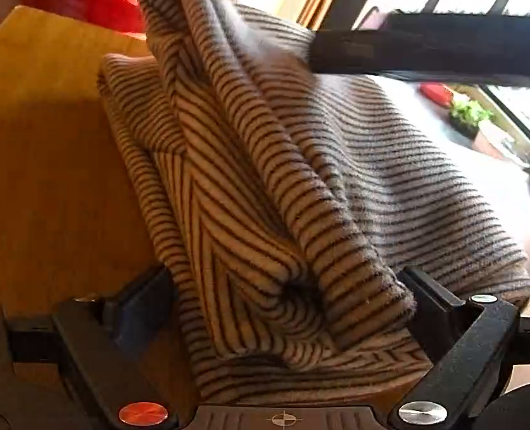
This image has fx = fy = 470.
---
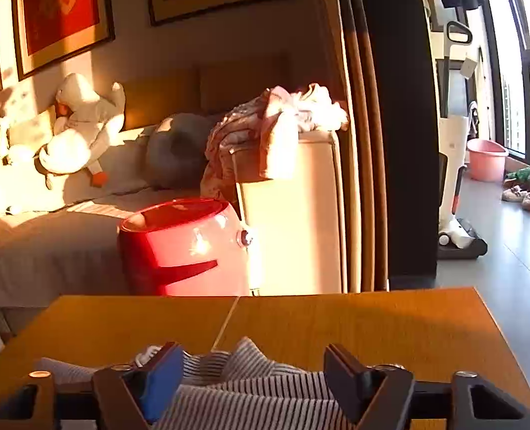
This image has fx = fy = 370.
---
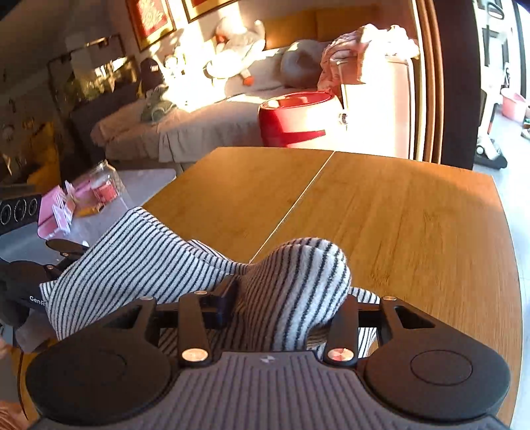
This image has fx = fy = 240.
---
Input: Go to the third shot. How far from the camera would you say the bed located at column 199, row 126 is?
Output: It's about 47.5 inches away.
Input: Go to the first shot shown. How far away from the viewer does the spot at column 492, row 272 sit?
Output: 6.6 inches.
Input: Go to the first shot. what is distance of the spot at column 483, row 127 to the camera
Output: About 85.6 inches.
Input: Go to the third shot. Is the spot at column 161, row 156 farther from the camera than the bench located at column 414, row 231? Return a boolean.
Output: True
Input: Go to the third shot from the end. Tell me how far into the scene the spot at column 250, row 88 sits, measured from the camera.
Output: It's roughly 5.2 inches from the lens.
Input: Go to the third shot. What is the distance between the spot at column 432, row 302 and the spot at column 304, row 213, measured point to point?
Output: I get 7.0 inches.
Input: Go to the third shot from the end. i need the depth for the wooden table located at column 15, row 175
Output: Depth: 6.8 inches.
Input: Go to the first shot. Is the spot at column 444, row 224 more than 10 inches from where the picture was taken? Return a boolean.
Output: False
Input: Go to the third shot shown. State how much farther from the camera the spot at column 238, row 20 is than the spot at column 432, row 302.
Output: Depth difference is 47.7 inches.
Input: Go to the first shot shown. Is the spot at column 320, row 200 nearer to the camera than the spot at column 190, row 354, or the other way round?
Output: That's the spot at column 320, row 200.
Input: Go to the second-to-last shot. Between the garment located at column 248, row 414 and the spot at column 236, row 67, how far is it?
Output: My estimate is 60.7 inches.
